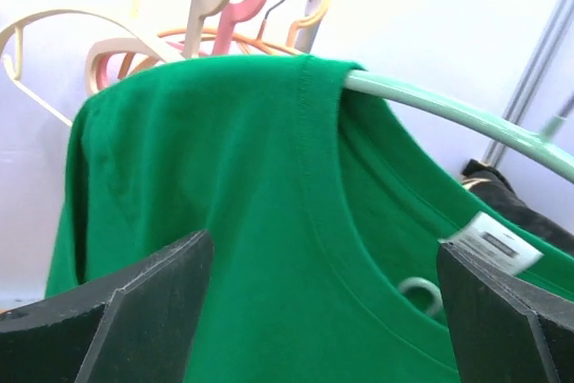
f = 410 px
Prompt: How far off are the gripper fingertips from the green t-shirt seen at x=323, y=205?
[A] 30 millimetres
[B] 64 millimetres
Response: [A] 30 millimetres

